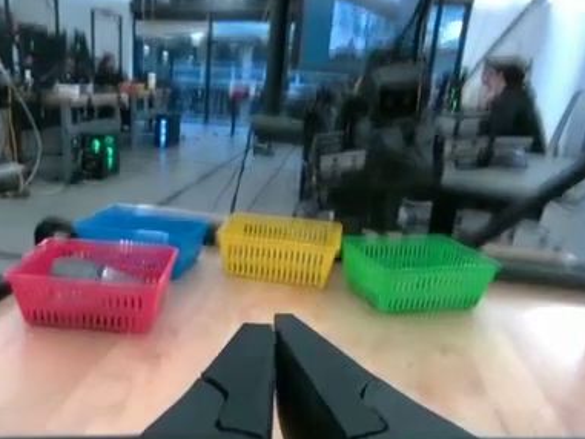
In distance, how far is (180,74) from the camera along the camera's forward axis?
12.855 feet

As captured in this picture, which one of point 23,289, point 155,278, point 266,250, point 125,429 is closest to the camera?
point 125,429

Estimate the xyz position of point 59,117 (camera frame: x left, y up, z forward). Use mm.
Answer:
(1804, 795, 3670)

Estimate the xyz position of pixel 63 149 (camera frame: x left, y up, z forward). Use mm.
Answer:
(1743, 537, 3614)

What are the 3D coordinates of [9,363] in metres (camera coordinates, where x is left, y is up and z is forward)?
(0.245, -0.125, 0.396)

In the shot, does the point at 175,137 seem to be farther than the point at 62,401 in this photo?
Yes

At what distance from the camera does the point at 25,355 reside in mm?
412

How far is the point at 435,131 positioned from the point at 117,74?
4.057 meters

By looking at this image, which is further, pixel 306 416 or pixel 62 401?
pixel 62 401

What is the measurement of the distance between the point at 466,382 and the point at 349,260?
209 millimetres

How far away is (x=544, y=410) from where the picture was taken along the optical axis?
425 millimetres

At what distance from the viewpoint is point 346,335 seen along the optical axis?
51.4 centimetres

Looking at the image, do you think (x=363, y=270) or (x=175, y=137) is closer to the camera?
(x=363, y=270)

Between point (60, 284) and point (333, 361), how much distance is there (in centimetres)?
42.0

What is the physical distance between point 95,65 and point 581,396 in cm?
419.9

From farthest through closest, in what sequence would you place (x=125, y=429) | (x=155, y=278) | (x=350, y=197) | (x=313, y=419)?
(x=350, y=197), (x=155, y=278), (x=125, y=429), (x=313, y=419)

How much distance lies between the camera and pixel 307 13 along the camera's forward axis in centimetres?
121.1

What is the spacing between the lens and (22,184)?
3.651 m

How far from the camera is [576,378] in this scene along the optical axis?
0.480m

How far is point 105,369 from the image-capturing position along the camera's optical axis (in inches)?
15.98

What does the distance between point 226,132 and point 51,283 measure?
362.6 centimetres

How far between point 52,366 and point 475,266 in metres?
0.452

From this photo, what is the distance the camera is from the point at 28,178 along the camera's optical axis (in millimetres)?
3736
